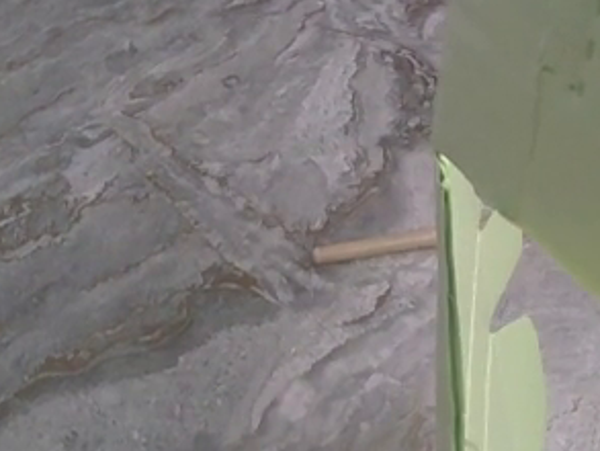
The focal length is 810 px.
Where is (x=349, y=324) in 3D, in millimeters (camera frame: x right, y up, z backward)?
(28, -56, -450)

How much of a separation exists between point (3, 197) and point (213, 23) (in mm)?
218

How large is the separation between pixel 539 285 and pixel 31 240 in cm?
29.6

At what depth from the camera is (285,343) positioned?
0.442 meters

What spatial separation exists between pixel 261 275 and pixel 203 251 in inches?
1.48

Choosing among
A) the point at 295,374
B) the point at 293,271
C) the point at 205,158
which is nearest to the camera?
the point at 295,374

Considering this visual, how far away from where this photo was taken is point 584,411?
1.362ft

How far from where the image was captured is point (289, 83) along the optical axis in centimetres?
59.2

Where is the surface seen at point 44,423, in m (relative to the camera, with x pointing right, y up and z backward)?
(-0.122, -0.096, -0.408)

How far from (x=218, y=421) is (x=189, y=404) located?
1.7 cm

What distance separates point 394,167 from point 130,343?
0.206 meters

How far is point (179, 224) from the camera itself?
1.630ft

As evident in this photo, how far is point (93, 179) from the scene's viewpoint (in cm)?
52.0

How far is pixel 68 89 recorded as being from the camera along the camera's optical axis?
1.891ft

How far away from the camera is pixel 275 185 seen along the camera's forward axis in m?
0.522

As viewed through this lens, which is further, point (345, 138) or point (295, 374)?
point (345, 138)

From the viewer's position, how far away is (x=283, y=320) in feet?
1.481

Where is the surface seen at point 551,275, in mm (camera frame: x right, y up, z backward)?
(155, -31, -478)

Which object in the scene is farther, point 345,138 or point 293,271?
point 345,138

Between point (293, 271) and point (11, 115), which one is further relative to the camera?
point (11, 115)

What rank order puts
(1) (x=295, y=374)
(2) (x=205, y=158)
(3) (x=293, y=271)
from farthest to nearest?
(2) (x=205, y=158) → (3) (x=293, y=271) → (1) (x=295, y=374)

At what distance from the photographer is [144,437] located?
403 millimetres

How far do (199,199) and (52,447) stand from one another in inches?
6.84
